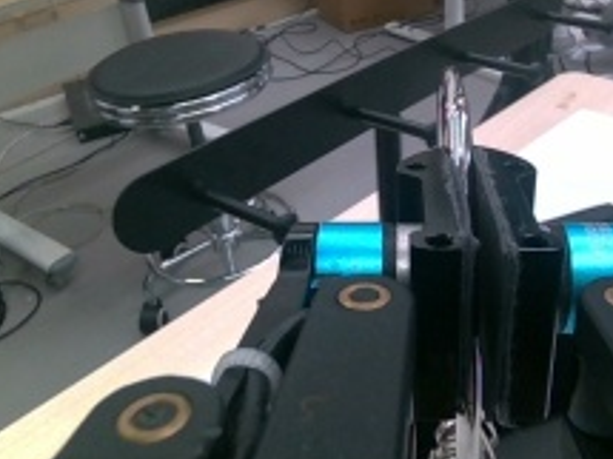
(1) is the camera less than 100mm away from pixel <252, 126>
Answer yes or no.
Solution: No
(2) Tell me how far into the scene pixel <514, 329> sits, measured from the camera. (in millimeters) Roughly is fine.
Solution: 80mm
(3) Which is at less depth: pixel <283, 309> or pixel <357, 101>?
Solution: Pixel <283, 309>
(4) How far is pixel <178, 352> from where the picture was taken in millimeters? Roughly is fine.
Solution: 416mm
